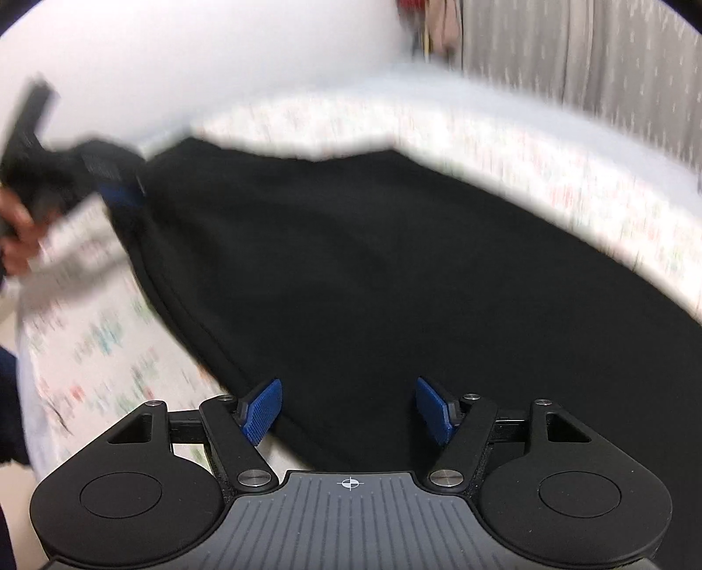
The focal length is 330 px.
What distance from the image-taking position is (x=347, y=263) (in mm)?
221

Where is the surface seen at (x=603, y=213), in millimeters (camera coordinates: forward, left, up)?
(287, -287, 106)

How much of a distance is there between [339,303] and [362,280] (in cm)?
2.4

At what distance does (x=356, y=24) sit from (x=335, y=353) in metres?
2.115

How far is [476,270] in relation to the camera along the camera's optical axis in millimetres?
215

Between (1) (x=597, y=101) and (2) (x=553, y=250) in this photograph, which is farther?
(1) (x=597, y=101)

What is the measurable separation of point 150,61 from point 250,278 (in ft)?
4.494

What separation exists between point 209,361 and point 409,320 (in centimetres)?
11.6

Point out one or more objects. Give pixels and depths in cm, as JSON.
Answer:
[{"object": "pants", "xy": [395, 272], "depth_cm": 21.4}]

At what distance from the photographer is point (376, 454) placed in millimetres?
138

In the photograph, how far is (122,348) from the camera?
0.570 feet

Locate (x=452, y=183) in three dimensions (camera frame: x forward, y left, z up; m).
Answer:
(0.294, -0.096, 0.118)

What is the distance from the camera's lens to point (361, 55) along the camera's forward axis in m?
1.598

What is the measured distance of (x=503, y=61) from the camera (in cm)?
154.0

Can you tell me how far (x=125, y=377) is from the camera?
15.9 centimetres

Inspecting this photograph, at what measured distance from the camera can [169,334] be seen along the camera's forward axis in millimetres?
185

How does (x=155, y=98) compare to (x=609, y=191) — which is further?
(x=155, y=98)
